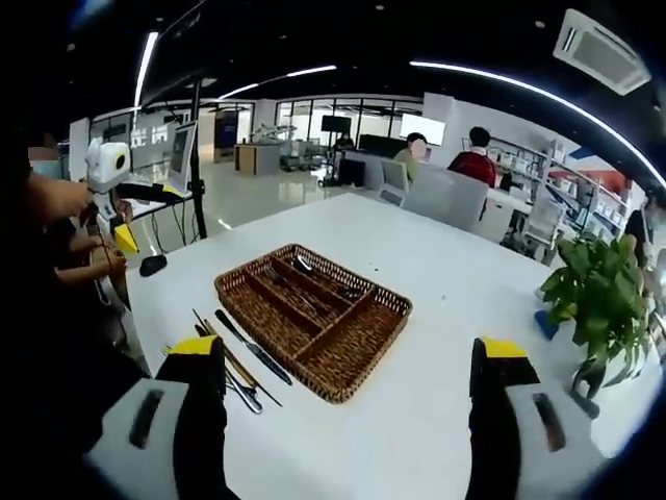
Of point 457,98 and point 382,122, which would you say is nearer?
point 457,98

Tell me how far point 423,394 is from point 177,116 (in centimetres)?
815.4

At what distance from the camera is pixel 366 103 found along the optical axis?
5.630 meters

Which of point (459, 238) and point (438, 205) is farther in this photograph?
point (438, 205)

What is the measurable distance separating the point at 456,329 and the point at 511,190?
4.661m

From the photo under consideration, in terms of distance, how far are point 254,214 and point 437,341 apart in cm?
311.8

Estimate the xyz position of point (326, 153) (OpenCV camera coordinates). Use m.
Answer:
(-0.574, -2.642, 6.080)

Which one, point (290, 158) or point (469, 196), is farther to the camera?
point (290, 158)

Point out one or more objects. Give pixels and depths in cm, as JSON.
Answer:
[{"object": "table", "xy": [468, 302], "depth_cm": 50.8}]

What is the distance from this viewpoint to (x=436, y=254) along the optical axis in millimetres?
728

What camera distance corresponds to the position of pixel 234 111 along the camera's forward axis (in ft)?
17.983

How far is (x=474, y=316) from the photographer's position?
463 millimetres

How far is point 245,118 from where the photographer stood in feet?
18.798

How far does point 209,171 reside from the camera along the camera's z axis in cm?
509.3

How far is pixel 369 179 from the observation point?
4.735m

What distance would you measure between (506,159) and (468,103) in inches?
67.61

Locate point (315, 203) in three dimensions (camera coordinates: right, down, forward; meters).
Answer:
(-0.145, -0.194, 1.050)

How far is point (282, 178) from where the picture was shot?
5008 mm
